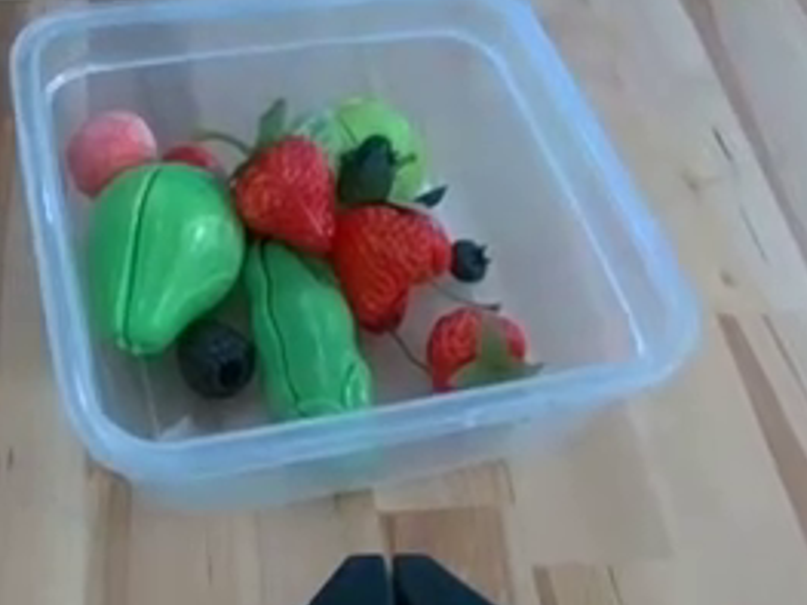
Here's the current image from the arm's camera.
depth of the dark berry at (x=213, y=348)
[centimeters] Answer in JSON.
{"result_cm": 31.6}

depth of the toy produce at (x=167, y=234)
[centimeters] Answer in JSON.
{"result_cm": 30.2}

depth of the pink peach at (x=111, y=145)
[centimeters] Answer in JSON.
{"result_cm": 32.2}

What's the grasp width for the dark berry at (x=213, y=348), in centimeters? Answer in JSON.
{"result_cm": 2.5}

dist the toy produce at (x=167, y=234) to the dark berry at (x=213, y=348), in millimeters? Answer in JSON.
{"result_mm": 38}

